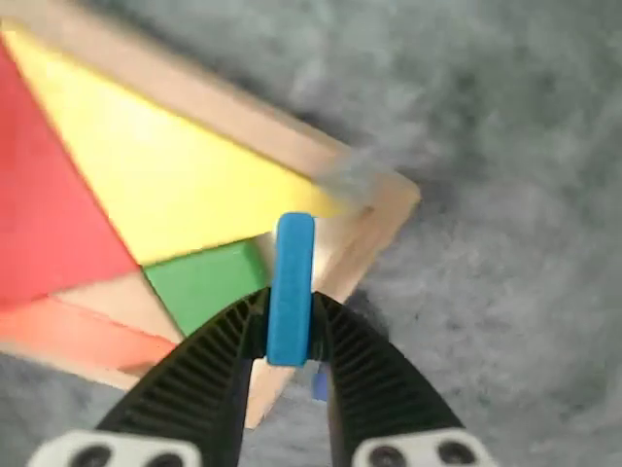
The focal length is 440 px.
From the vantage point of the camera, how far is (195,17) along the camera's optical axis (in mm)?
109

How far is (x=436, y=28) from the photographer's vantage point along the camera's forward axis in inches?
4.28

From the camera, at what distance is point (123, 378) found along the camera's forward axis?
6.55 inches

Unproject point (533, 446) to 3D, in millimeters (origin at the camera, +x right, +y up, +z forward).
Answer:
(99, -95, 194)

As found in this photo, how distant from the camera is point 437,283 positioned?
0.150 metres

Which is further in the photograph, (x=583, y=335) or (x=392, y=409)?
(x=583, y=335)

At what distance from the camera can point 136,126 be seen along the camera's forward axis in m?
0.115

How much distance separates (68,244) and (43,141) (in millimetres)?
32

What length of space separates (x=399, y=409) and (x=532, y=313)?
0.094 metres

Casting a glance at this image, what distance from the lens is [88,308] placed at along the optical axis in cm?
14.7

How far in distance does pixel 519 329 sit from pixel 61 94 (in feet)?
0.532

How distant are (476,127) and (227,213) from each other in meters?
0.073

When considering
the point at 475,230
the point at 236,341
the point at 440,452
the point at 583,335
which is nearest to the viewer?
the point at 440,452

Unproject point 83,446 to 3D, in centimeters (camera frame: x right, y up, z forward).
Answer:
(-3.6, -3.5, 7.2)

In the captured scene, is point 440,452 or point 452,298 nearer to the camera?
point 440,452

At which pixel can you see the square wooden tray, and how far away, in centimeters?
[384,209], 12.7 centimeters

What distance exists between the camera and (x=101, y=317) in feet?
0.489

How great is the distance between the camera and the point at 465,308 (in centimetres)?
15.6
